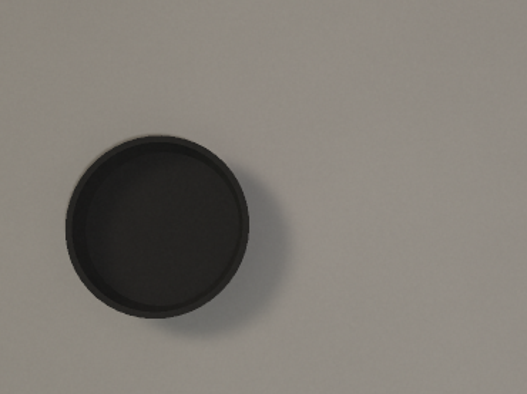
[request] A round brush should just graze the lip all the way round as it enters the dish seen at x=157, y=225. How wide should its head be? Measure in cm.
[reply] 5.2 cm
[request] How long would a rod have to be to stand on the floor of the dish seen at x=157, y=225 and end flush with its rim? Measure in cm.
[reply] 0.8 cm
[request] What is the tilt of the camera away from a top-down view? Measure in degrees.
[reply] 9°
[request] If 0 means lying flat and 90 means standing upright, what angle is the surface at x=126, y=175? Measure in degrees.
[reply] 0°
